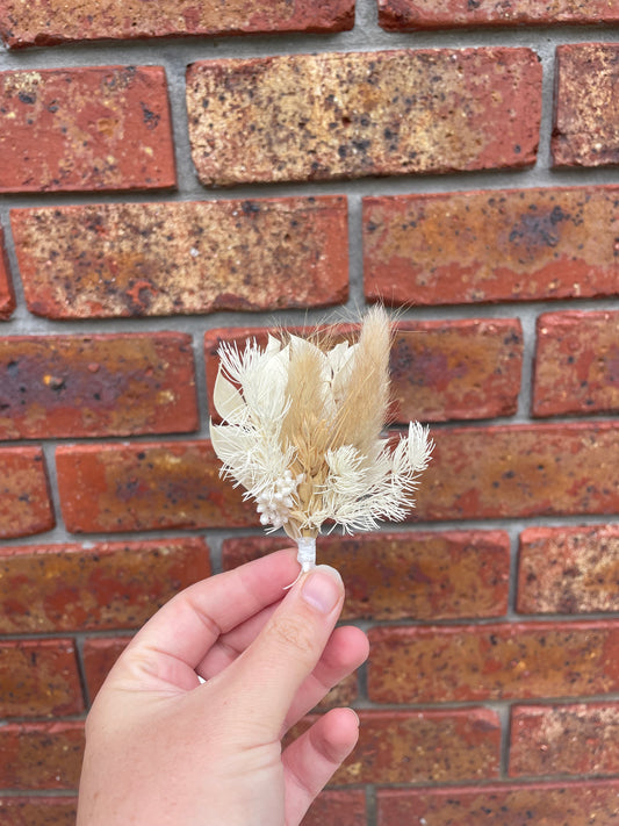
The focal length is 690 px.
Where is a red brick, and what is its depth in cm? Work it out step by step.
Position in the image: (361, 114)
Edges: (191, 124), (539, 103)
Size in pixels = sqrt((539 - 191)**2 + (124 - 103)**2) = 349 px
True size ~ 22.8 cm
Depth = focal length * true size / size in pixels = 690 * 22.8 / 349 = 45.1 cm
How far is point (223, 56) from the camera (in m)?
0.446
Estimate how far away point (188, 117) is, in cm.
45.0
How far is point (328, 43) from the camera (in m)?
0.445
